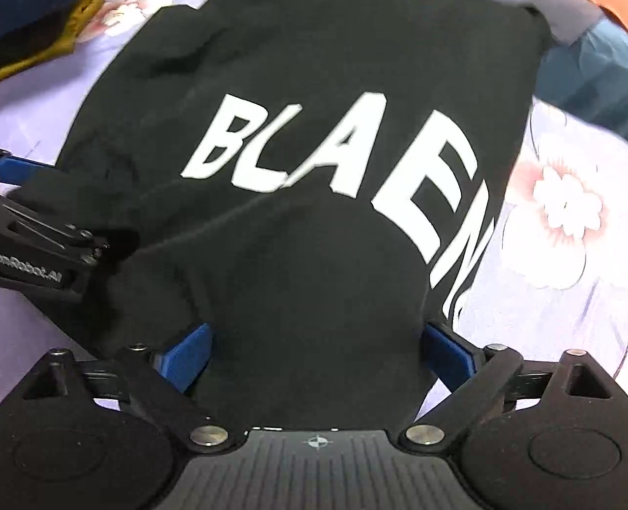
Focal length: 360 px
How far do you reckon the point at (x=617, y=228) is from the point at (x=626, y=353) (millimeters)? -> Roughly 94 mm
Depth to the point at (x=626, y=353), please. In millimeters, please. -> Roughly 160 mm
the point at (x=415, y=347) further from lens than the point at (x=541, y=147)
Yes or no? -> No
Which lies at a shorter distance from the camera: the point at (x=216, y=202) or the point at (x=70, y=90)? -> The point at (x=216, y=202)
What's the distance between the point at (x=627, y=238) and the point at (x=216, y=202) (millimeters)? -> Roughly 281 mm
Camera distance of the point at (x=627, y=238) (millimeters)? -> Roughly 199 mm
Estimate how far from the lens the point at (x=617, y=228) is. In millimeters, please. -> Roughly 203 mm
